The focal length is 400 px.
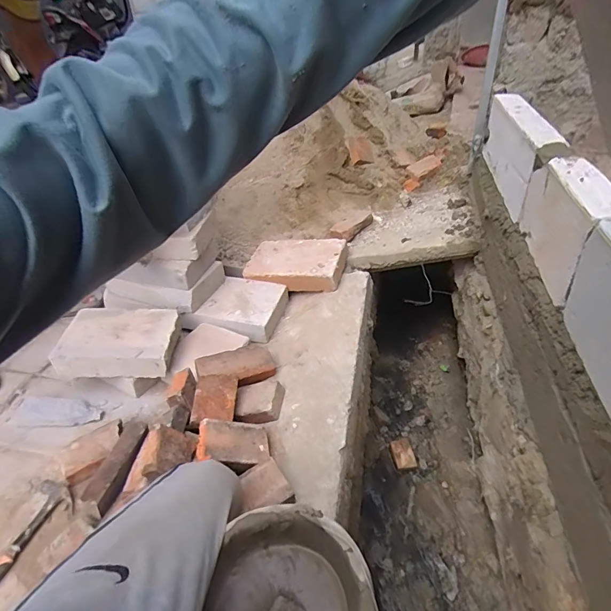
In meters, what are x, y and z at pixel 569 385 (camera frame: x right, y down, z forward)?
(0.436, 0.132, 0.669)

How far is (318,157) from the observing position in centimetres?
173.3

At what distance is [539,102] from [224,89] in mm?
1651

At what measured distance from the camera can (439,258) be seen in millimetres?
1365

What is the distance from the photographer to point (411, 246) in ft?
4.538

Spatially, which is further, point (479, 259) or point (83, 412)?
point (479, 259)

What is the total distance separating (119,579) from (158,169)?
1.735 ft

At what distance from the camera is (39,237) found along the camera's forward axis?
0.636 feet

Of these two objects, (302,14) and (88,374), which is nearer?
(302,14)

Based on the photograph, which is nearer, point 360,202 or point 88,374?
point 88,374

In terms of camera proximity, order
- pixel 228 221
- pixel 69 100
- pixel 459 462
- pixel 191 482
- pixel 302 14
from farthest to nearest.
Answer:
pixel 228 221 → pixel 459 462 → pixel 191 482 → pixel 69 100 → pixel 302 14

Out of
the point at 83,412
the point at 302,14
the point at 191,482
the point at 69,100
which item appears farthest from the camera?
the point at 83,412

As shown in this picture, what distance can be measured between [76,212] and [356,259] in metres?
1.277

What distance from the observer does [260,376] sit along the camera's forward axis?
42.70 inches

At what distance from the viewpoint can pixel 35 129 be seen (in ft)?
0.594

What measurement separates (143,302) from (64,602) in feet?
3.190

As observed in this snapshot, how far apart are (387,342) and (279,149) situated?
3.210 ft

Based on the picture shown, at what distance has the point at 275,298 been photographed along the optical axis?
1.309m

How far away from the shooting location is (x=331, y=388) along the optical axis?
991mm

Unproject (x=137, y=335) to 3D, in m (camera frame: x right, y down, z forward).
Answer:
(-0.470, 0.084, 1.130)

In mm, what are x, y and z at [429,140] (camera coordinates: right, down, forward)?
(619, -825, 2015)

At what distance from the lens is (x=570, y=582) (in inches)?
23.35

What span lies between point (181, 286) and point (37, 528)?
68.9 centimetres
